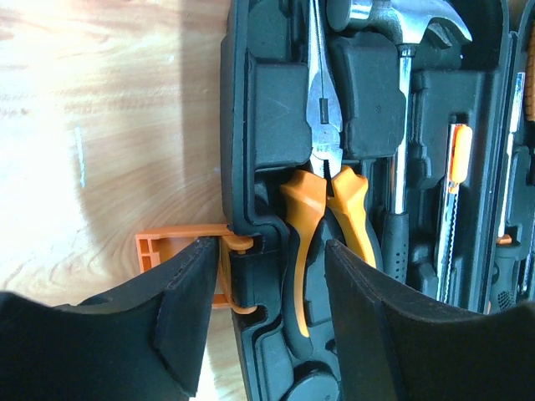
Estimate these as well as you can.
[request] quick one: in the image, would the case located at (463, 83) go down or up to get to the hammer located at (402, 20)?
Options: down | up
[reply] up
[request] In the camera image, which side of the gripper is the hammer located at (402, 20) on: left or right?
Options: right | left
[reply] right
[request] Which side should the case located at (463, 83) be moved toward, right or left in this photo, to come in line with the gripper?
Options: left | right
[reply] left
